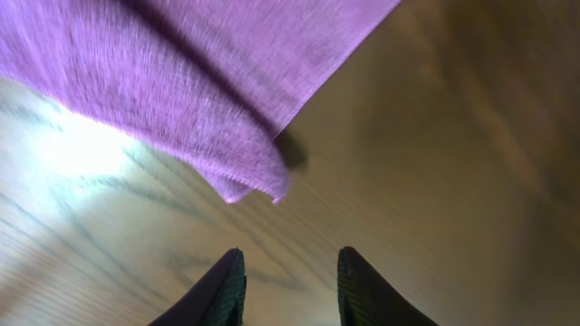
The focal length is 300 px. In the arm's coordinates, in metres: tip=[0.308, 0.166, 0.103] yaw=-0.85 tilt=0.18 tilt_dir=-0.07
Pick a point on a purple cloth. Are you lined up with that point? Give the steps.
Purple cloth: at (196, 72)
Where the gripper would land: (267, 166)
Gap right in the picture ≈ -0.041 m
Gap up in the picture ≈ 0.060 m
Picture right, in the arm's axes = (cos(yaw), sin(yaw)) = (cos(-0.85), sin(-0.85)) = (0.660, -0.751)
Picture up, in the arm's axes = (-sin(yaw), cos(yaw)) = (0.751, 0.660)
Move = gap right · picture right + gap up · picture up = -0.041 · (0.660, -0.751) + 0.060 · (0.751, 0.660) = (0.018, 0.070) m
Goal = tip + move = (0.308, 0.166) + (0.018, 0.070) = (0.326, 0.236) m
Length of the move = √(0.018² + 0.070²) = 0.072 m
Lined up (within 0.02 m)? 0.072 ≥ 0.02, so no
